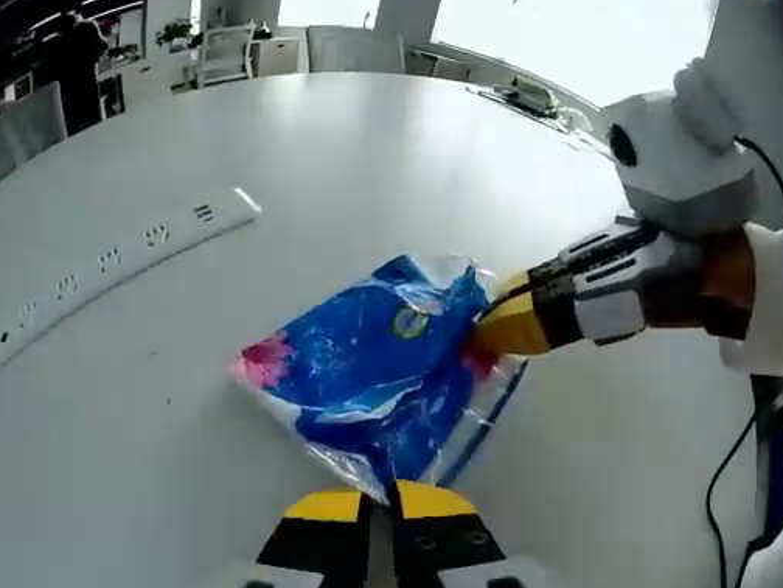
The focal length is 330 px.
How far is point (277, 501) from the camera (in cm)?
11.9
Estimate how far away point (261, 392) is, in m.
0.136
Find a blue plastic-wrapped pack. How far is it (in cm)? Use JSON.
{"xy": [373, 377], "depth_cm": 13.7}
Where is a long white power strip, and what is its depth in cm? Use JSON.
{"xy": [227, 209], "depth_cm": 22.3}
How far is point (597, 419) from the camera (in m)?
0.172
